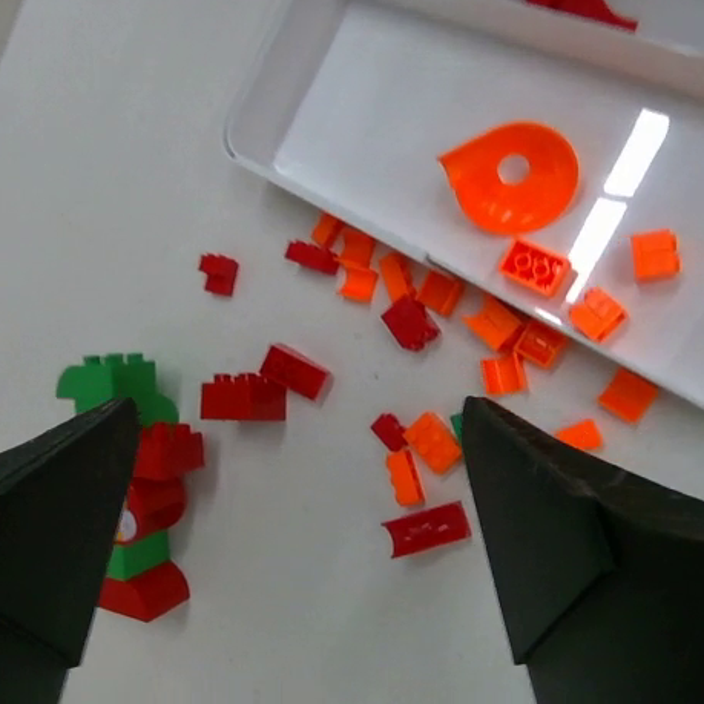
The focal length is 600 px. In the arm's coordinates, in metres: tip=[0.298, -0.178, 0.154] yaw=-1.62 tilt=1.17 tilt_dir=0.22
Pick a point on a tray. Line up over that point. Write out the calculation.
Tray: at (387, 66)
Spot straight below the gripper: (471, 431)
Error right in the image ≈ -0.027 m
Error up in the image ≈ 0.179 m
Image right, in the arm's axes = (cos(yaw), sin(yaw)) = (cos(-1.62), sin(-1.62)) = (-0.049, -0.999)
Image up, in the arm's axes = (-sin(yaw), cos(yaw)) = (0.999, -0.049)
Move = error right × image right + error up × image up = -0.027 × (-0.049, -0.999) + 0.179 × (0.999, -0.049) = (0.180, 0.018) m
Goal = tip + move = (0.298, -0.178) + (0.180, 0.018) = (0.478, -0.160) m
Distance to move = √(0.180² + 0.018²) = 0.181 m
Lined up already (within 0.02 m)? 0.181 ≥ 0.02, so no
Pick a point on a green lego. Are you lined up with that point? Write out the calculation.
Green lego: at (132, 559)
Spot straight below the gripper: (471, 431)
Error right in the image ≈ -0.179 m
Error up in the image ≈ -0.062 m
Image right, in the arm's axes = (cos(yaw), sin(yaw)) = (cos(-1.62), sin(-1.62)) = (-0.049, -0.999)
Image up, in the arm's axes = (-sin(yaw), cos(yaw)) = (0.999, -0.049)
Move = error right × image right + error up × image up = -0.179 × (-0.049, -0.999) + (-0.062) × (0.999, -0.049) = (-0.053, 0.182) m
Goal = tip + move = (0.298, -0.178) + (-0.053, 0.182) = (0.245, 0.004) m
Distance to move = √((-0.053)² + 0.182²) = 0.190 m
Lined up (within 0.02 m)? 0.190 ≥ 0.02, so no
